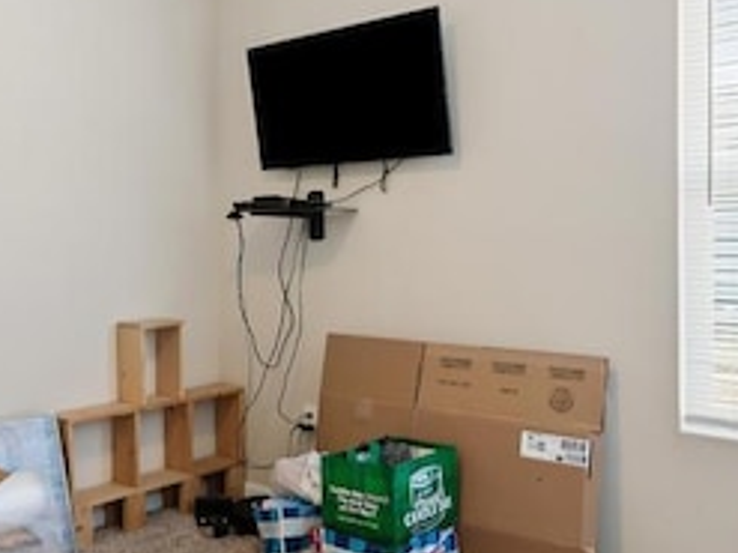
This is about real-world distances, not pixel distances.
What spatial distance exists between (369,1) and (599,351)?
1.59 metres

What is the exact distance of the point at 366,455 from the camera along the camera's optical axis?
3.09 meters

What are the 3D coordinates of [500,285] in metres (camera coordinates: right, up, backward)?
(0.43, -0.03, -3.21)

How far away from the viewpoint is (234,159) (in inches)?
154

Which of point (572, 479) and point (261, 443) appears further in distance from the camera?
point (261, 443)

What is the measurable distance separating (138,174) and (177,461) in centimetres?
128

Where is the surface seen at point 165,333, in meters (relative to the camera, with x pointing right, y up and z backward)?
(-0.90, -0.25, -3.63)

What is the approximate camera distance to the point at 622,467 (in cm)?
299

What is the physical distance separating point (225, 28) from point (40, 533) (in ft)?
7.78

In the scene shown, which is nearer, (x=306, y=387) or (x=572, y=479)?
(x=572, y=479)

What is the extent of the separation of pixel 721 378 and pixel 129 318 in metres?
2.19

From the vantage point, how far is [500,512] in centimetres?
302

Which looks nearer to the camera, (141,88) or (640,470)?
(640,470)

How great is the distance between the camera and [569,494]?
2931 millimetres

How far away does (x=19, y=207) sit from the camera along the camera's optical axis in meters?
3.11

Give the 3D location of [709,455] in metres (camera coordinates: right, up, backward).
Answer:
(0.98, -0.54, -2.85)

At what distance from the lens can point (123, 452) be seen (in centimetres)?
348

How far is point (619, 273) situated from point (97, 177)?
2005 millimetres

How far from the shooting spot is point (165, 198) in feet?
12.2

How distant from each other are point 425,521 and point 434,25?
173 centimetres

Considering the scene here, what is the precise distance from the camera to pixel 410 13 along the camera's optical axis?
3236 mm
